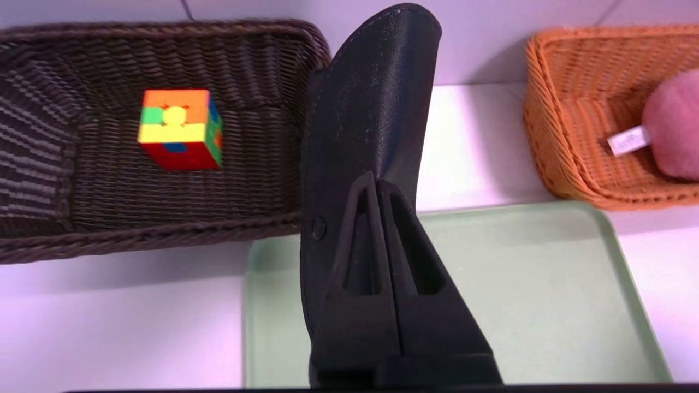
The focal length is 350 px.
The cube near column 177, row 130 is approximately 73 millimeters in width.
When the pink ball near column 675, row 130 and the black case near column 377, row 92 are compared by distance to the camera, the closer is the black case.
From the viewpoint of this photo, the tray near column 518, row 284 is 356 millimeters away.
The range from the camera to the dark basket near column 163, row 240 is 264 millimeters.
